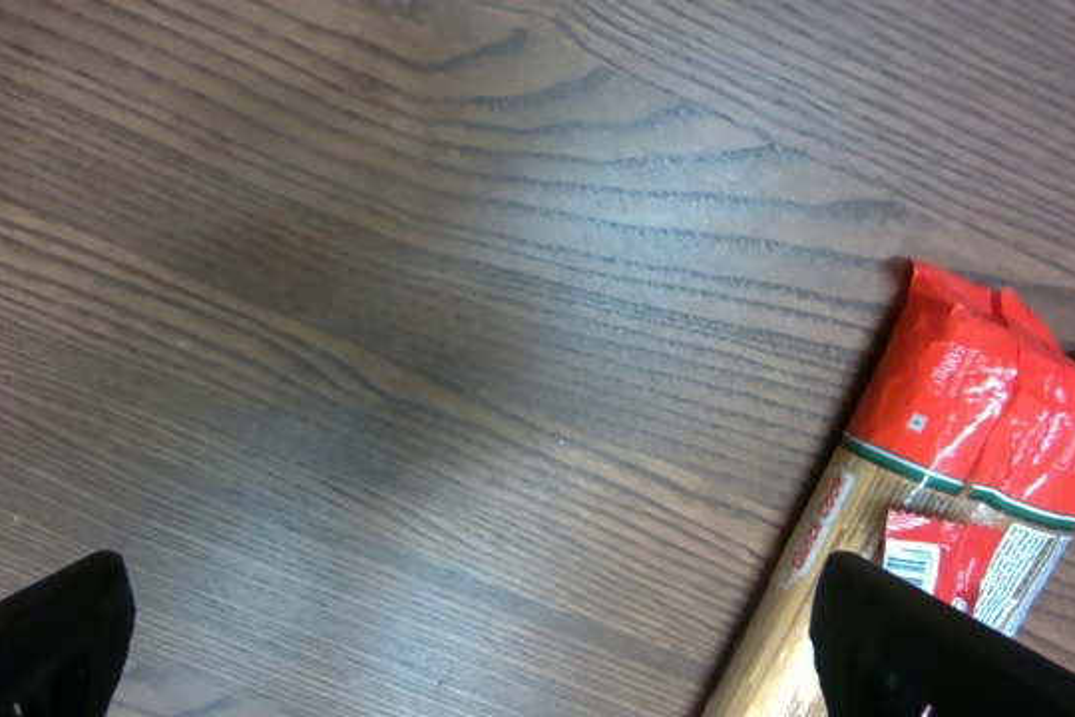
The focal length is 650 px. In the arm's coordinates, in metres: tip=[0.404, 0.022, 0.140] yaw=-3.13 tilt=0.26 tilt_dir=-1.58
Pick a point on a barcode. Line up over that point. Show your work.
Barcode: pixel (912, 558)
Going straight down, the gripper lands at: (457, 373)
Gap right in the image ≈ 0.152 m
Gap up in the image ≈ -0.052 m
Image right, in the arm's axes = (cos(yaw), sin(yaw)) = (cos(-3.13), sin(-3.13)) = (-1.000, -0.012)
Image up, in the arm's axes = (-sin(yaw), cos(yaw)) = (0.012, -1.000)
Move = gap right · image right + gap up · image up = 0.152 · (-1.000, -0.012) + (-0.052) · (0.012, -1.000) = (-0.153, 0.050) m
Goal = tip + move = (0.404, 0.022) + (-0.153, 0.050) = (0.251, 0.072) m
Length of the move = √((-0.153)² + 0.050²) = 0.161 m
Already lined up (within 0.02 m)? 0.161 ≥ 0.02, so no
